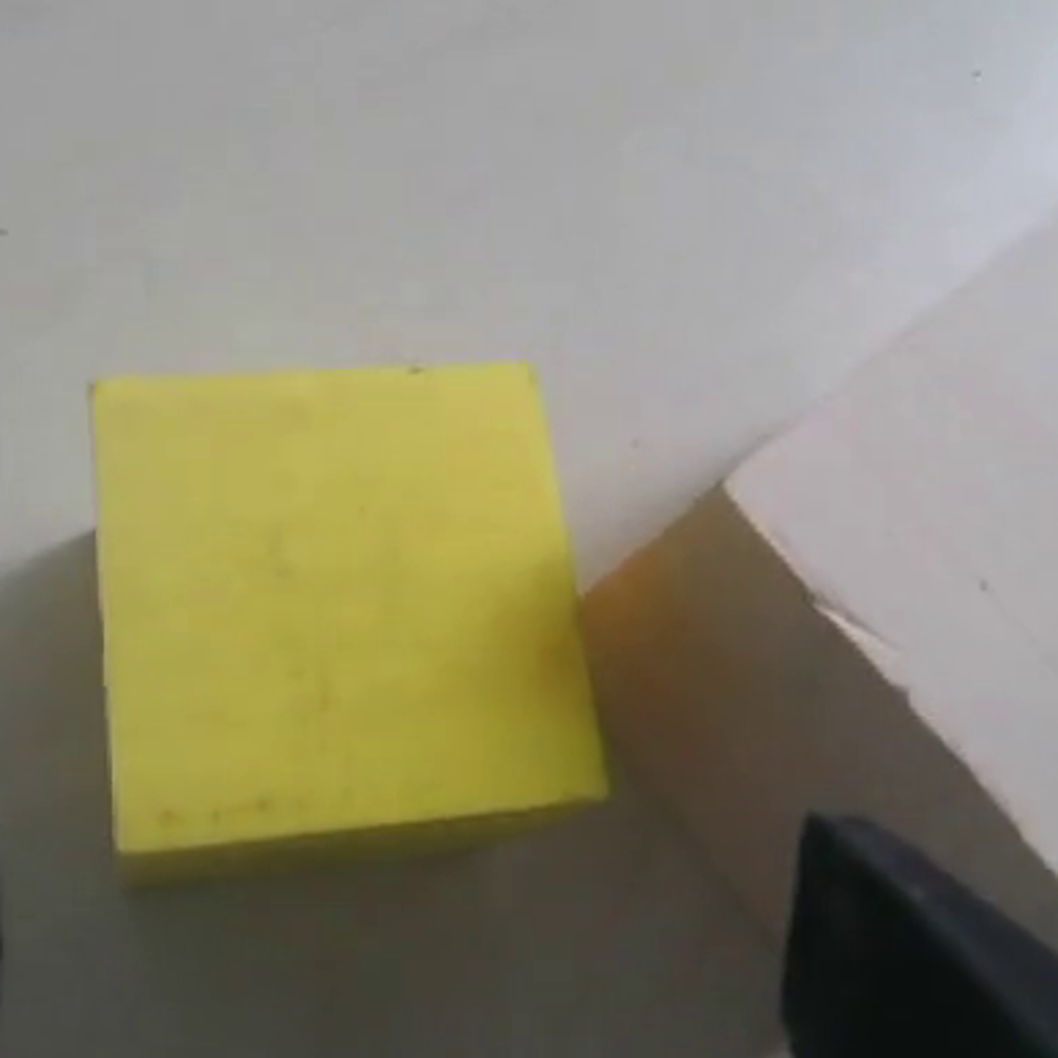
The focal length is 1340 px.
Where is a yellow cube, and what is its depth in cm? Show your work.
Position in the image: (343, 652)
Opposite edges: (107, 630), (572, 578)
Size in pixels = √((572 - 107)² + (630 - 578)²) = 468 px
Physical size ≈ 5.9 cm
Distance from the camera = focal length × physical size / size in pixels = 1340 × 5.9 / 468 = 16.9 cm
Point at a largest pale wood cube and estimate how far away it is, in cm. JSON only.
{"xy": [969, 616], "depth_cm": 16.2}
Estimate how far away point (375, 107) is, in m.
0.26
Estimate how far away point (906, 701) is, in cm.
15.9
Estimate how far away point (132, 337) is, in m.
0.24
